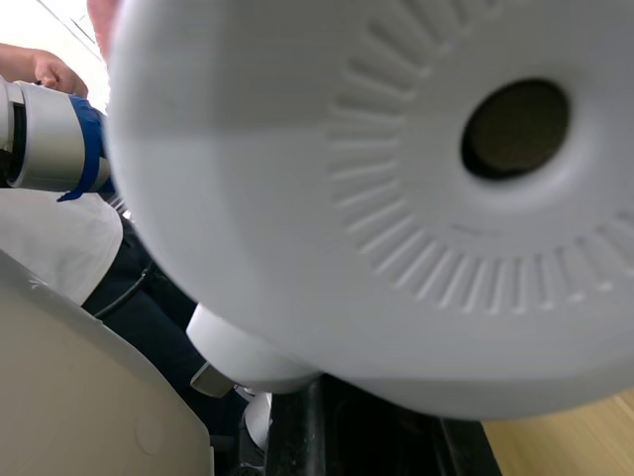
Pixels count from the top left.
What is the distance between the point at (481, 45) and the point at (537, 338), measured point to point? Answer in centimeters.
3.6

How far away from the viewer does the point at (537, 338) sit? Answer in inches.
1.9

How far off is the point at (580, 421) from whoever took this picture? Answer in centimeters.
26.7

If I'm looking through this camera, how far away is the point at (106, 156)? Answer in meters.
0.247

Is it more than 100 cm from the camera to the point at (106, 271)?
no

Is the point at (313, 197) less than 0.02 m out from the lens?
no

